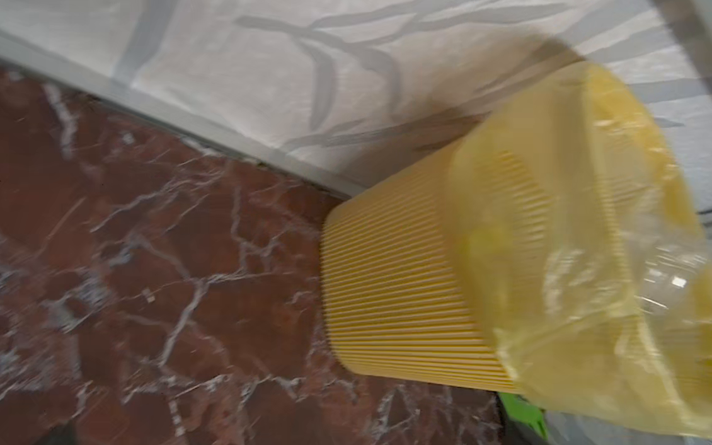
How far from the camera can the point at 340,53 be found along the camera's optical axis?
1.295 ft

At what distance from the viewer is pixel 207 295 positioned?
400 mm

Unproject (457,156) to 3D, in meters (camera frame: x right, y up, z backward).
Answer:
(0.083, 0.054, -0.383)

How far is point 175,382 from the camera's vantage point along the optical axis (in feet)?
1.182

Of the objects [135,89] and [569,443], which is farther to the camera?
[569,443]

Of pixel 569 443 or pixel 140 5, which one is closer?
pixel 140 5

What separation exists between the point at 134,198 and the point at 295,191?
7.65 inches

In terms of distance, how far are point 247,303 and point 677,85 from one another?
470 millimetres

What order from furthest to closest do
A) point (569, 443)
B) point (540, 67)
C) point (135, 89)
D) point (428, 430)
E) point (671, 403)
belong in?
point (569, 443) > point (428, 430) > point (540, 67) > point (135, 89) > point (671, 403)

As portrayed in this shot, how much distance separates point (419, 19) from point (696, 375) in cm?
37.6

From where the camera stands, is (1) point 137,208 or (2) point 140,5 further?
(1) point 137,208

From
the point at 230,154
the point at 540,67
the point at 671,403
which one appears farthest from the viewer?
the point at 230,154

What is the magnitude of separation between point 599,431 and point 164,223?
794 millimetres

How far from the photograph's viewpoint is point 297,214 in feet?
1.657

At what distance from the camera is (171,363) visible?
1.183ft

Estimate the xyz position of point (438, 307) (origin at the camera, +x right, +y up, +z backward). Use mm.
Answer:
(66, -67, -380)

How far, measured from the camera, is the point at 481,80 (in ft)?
1.456

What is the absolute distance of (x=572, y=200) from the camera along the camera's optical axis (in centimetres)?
29.5

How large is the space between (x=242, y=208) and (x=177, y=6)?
0.199 meters

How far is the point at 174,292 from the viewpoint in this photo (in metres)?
0.377

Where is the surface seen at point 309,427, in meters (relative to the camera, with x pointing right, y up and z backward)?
(-0.053, -0.200, -0.449)

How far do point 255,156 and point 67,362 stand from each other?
277 mm

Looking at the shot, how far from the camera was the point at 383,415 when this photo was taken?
53.0 cm
